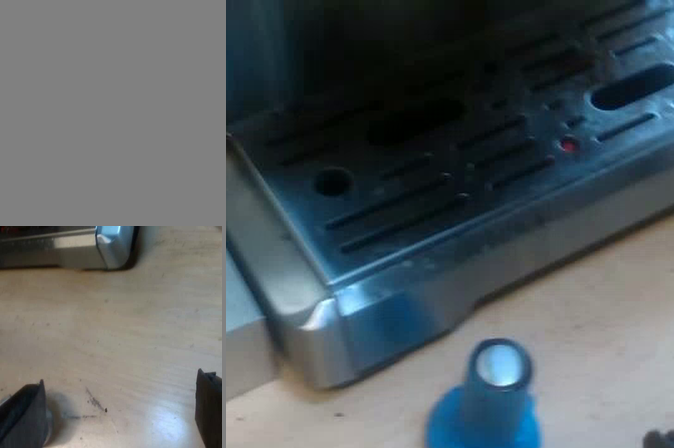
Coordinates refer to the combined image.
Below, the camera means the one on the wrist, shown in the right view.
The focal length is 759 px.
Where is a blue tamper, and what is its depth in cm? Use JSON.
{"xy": [483, 420], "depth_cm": 29.8}
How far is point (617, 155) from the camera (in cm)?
36.5
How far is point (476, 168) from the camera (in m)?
0.365
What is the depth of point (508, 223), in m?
0.348
